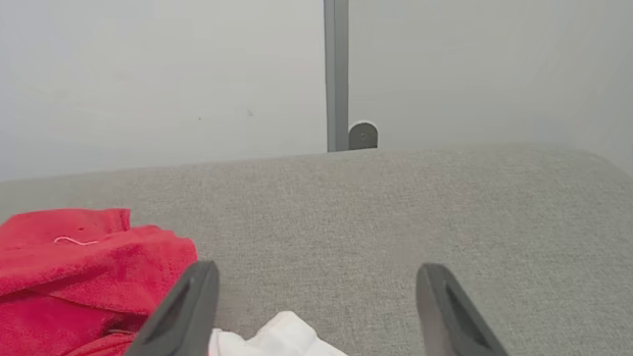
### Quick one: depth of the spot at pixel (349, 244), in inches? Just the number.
14.1

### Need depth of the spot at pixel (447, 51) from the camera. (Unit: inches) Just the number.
27.7

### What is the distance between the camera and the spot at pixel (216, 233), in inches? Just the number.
14.5

